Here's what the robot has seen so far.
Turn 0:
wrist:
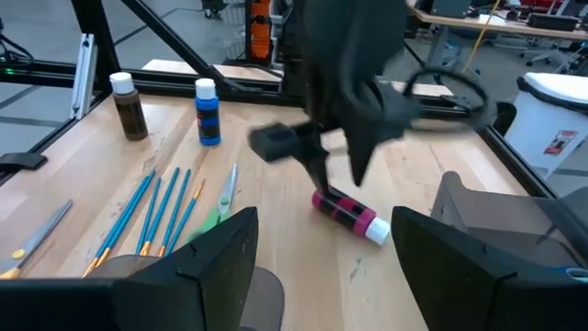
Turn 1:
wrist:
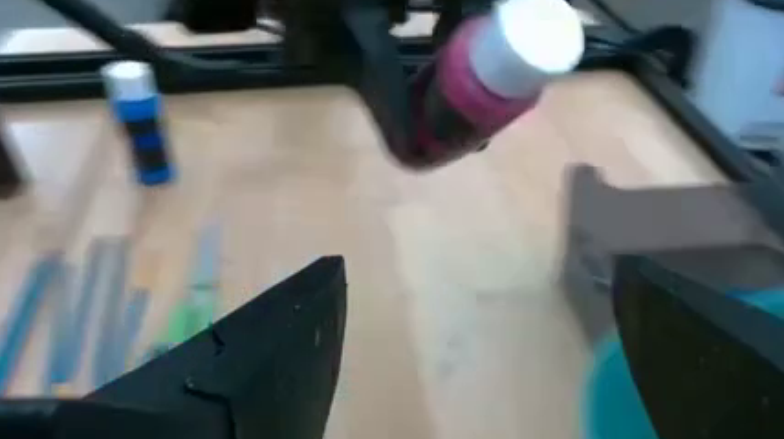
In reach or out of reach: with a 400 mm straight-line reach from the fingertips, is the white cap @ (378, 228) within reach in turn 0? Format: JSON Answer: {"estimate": true}
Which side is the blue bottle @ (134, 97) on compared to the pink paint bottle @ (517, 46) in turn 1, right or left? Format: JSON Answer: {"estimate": "left"}
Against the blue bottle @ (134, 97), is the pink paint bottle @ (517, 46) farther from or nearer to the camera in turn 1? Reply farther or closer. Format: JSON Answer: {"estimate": "closer"}
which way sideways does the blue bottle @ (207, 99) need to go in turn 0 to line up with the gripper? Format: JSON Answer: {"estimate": "right"}
